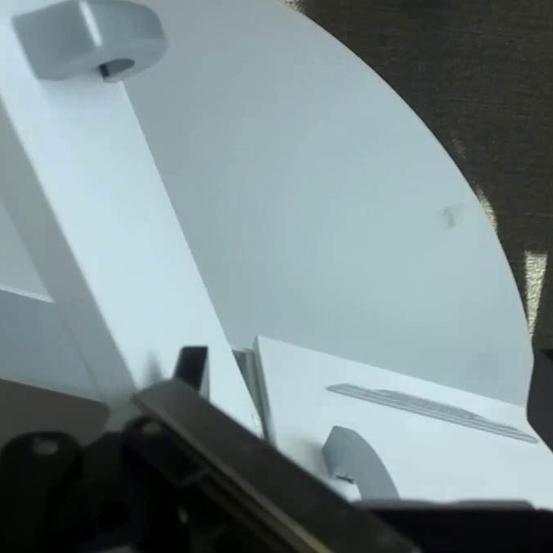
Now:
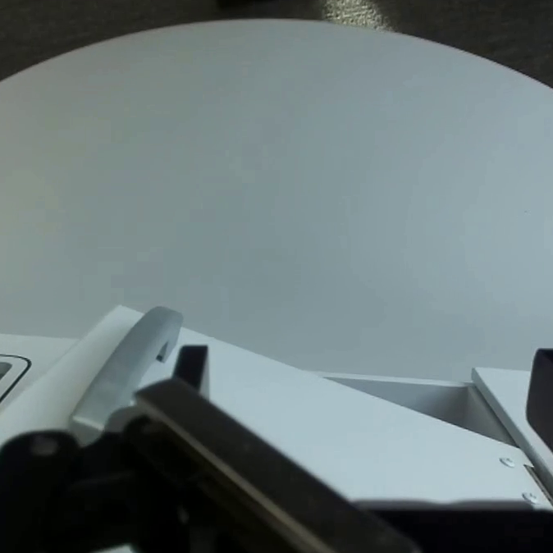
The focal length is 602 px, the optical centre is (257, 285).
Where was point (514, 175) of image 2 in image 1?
[338, 160]
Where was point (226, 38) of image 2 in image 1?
out of view
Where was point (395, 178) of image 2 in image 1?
[227, 134]
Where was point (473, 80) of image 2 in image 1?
[320, 57]
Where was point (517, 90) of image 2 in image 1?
[358, 79]
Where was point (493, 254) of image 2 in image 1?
[304, 232]
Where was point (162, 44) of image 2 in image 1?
out of view
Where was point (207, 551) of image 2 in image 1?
on the gripper
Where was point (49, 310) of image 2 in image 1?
out of view
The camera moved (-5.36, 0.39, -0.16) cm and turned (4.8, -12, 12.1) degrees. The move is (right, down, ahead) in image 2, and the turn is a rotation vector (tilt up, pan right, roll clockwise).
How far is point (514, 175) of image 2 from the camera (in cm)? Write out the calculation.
Same point in image 1: (338, 160)
Lens distortion: small
With the camera's turn undone = (338, 160) rotated by (-4.8, 12, -12.1) degrees = (445, 179)
Disparity in x = 445 - 514 = -69 px
Pixels from centre = 445 - 257 = 188 px
Depth = (focal length * move right - pixels from centre * move ahead) / disparity = (602 * (-5.36) - 188 * (-0.16)) / (-69) = (-3226.72 - (-30.08)) / (-69) = -3196.64 / (-69) = 46.3 cm
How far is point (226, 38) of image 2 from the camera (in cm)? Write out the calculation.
Same point in image 1: out of view, so can't triangulate
Depth by eye ~ 46.0 cm
